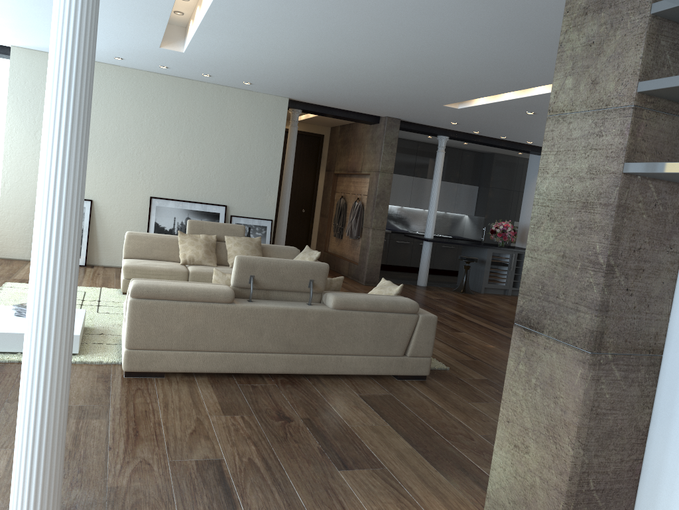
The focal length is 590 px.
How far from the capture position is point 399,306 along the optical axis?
4.99m

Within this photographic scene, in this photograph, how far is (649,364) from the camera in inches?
99.8

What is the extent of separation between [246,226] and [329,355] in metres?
5.16

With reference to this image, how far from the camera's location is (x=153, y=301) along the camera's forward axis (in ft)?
14.1

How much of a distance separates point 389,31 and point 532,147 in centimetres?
740

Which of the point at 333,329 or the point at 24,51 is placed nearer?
the point at 333,329

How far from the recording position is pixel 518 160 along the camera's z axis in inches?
552

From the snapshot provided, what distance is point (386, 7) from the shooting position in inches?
180

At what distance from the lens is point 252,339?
180 inches

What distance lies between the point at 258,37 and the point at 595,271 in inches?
182

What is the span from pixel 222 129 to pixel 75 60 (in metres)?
7.28

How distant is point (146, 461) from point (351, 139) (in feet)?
30.9

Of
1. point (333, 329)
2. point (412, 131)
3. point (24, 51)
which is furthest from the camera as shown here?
point (412, 131)

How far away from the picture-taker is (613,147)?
2389 millimetres

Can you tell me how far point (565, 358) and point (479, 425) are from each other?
1.88 m

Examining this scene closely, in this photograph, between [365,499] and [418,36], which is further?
[418,36]

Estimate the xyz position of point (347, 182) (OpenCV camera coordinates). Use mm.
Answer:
(156, -1475, 12057)

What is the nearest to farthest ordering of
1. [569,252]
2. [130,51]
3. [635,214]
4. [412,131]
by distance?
1. [635,214]
2. [569,252]
3. [130,51]
4. [412,131]

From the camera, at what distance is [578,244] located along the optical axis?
252 cm

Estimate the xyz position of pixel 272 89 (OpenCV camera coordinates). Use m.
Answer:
(-1.03, -2.53, 9.00)

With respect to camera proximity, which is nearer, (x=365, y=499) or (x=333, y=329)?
(x=365, y=499)

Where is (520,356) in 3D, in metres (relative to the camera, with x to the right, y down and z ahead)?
(0.86, 0.48, 2.81)

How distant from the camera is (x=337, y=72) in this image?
7.14m
